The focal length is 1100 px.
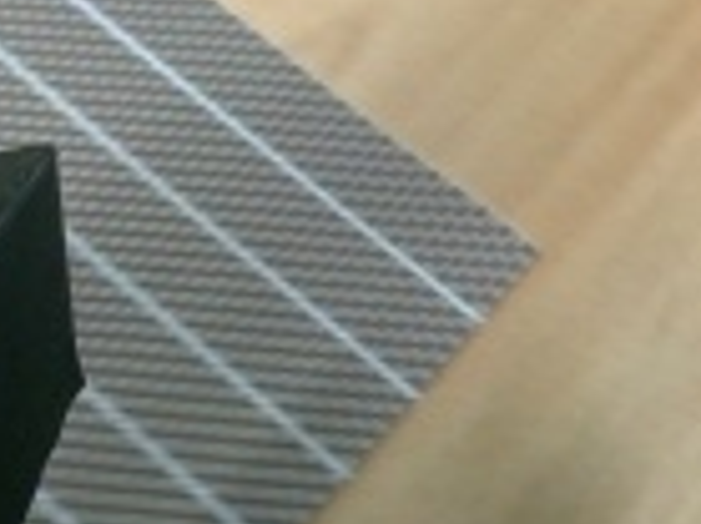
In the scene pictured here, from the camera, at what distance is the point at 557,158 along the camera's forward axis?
0.502 feet

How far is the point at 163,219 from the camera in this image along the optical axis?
14.7 centimetres

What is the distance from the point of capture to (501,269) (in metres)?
0.148

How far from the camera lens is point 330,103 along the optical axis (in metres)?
0.154

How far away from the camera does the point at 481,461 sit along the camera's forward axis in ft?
0.459

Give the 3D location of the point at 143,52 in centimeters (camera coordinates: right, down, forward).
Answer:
(-2.9, -3.0, 15.5)

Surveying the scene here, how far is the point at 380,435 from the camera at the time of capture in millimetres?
141

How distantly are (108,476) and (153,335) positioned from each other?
0.061 feet

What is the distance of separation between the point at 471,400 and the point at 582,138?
0.134 ft

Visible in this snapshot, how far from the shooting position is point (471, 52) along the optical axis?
6.21 inches

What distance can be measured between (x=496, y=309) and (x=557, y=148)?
0.025m

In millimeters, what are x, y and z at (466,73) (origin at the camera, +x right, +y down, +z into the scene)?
(17, -27, 157)

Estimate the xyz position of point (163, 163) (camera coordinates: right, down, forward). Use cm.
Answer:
(-2.5, -1.3, 14.9)

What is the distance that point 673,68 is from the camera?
0.520ft

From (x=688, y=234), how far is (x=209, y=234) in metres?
0.066

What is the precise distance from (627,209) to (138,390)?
70mm

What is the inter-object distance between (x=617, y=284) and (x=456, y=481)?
3.5cm

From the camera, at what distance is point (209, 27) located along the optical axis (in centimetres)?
15.7
